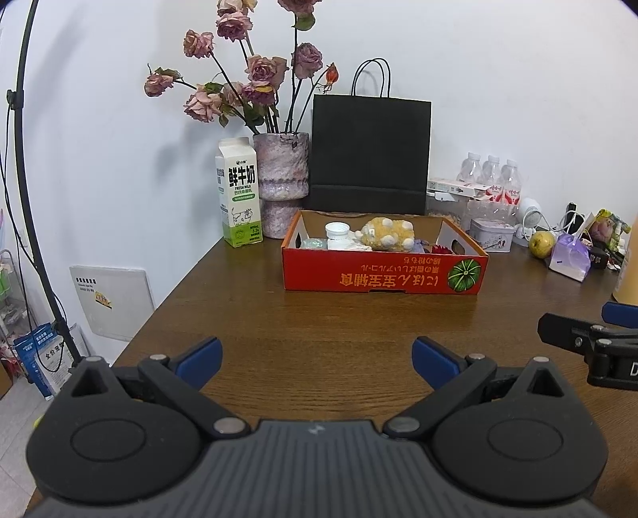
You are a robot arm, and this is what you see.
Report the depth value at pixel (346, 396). 273 millimeters
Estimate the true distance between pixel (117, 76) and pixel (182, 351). 855 millimeters
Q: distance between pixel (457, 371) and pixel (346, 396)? 201 millimeters
